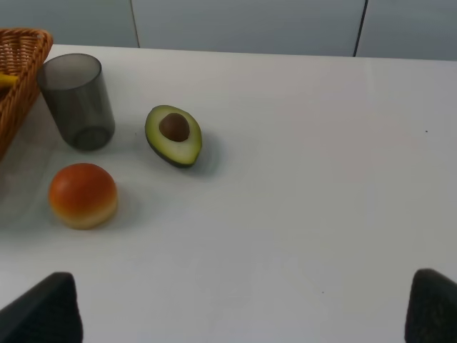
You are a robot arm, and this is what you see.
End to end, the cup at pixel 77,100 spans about 8.7 centimeters.
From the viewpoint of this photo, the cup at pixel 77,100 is 36.0 centimeters away.
